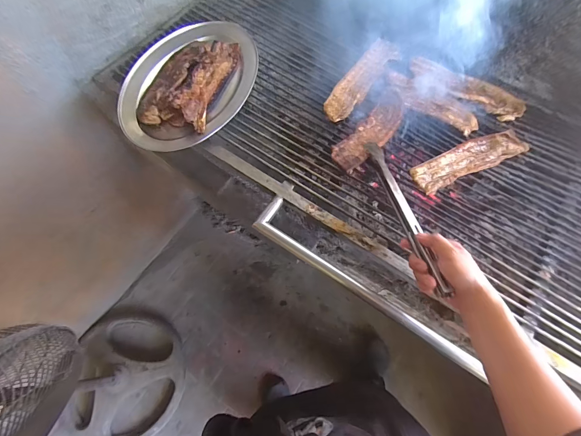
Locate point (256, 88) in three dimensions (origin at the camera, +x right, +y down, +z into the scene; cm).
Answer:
(-7.9, -29.8, 71.4)

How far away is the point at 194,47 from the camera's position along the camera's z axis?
722mm

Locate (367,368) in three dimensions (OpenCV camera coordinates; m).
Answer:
(0.333, 0.650, 1.330)

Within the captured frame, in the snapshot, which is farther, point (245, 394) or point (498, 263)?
point (245, 394)

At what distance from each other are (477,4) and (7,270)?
1.436 metres

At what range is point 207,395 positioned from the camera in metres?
1.273

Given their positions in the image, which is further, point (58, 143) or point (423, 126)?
point (58, 143)

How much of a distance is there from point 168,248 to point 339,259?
103.8cm

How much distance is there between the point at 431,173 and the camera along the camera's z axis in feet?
2.115

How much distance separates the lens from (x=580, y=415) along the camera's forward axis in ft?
1.103

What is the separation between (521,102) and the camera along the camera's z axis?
0.734 meters

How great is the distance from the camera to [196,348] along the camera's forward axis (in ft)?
4.457

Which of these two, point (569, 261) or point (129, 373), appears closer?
point (569, 261)

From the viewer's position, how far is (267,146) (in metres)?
0.668

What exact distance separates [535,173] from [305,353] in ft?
3.544

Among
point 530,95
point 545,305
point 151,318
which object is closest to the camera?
point 545,305

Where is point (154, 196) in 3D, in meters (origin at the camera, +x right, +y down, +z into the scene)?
(-0.562, -0.090, 1.283)

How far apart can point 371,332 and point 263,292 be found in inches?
20.55

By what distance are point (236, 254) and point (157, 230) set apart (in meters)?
0.378

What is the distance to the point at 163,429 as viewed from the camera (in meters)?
1.251

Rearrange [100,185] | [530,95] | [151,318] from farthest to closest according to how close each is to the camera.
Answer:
[151,318], [100,185], [530,95]

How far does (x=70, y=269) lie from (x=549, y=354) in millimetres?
1378

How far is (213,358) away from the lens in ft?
4.396
